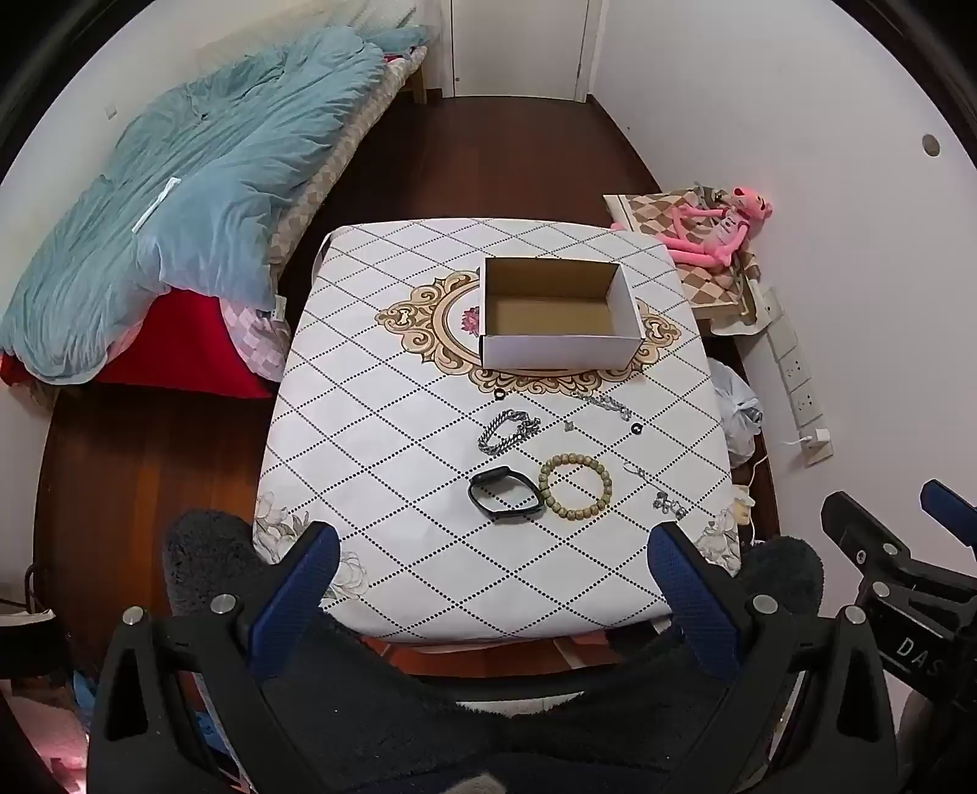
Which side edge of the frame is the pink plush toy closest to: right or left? right
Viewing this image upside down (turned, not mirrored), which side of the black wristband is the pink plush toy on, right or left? left
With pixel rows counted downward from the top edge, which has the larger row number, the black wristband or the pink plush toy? the black wristband
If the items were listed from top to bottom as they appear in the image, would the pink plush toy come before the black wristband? yes
